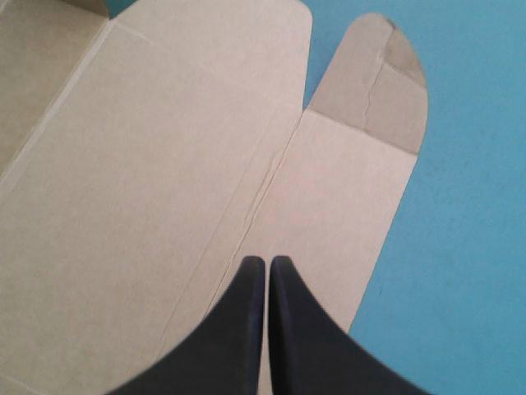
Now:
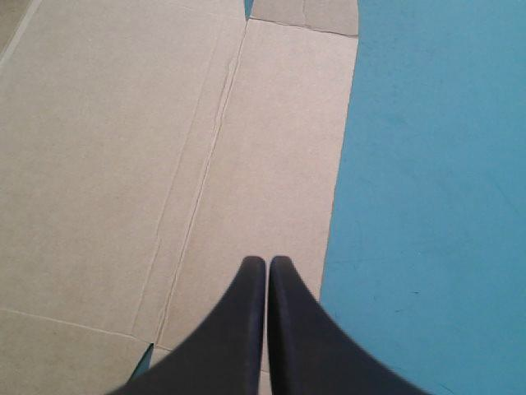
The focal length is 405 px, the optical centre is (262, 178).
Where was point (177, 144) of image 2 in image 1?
[203, 239]
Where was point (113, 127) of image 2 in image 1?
[145, 207]
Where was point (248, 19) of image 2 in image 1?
[305, 110]
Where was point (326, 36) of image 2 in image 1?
[382, 146]
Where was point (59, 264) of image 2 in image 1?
[66, 345]
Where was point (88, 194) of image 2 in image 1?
[106, 276]
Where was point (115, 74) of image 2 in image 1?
[158, 147]
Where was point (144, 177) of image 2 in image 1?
[163, 269]
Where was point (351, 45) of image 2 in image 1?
[407, 163]
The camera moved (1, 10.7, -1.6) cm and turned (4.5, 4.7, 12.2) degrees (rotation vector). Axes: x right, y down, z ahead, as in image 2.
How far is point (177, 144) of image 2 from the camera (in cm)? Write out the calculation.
Match in image 1: (203, 239)
Lens distortion: small
With the camera's turn undone = (203, 239) rotated by (-4.5, -4.7, -12.2) degrees = (186, 288)
Disparity in y = 288 - 144 = 144 px
Pixels from centre = 288 - 178 = 110 px
Depth = (focal length × move down - pixels from centre × move ahead) / disparity = (405 × 10.7 - 110 × (-1.6)) / 144 = (4333.5 - (-176)) / 144 = 4509.5 / 144 = 31.3 cm
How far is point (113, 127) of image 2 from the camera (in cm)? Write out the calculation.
Match in image 1: (145, 207)
Lens distortion: small
With the camera's turn undone = (145, 207) rotated by (-4.5, -4.7, -12.2) degrees = (119, 269)
Disparity in y = 269 - 127 = 142 px
Pixels from centre = 269 - 178 = 91 px
Depth = (focal length × move down - pixels from centre × move ahead) / disparity = (405 × 10.7 - 91 × (-1.6)) / 142 = (4333.5 - (-145.6)) / 142 = 4479.1 / 142 = 31.5 cm
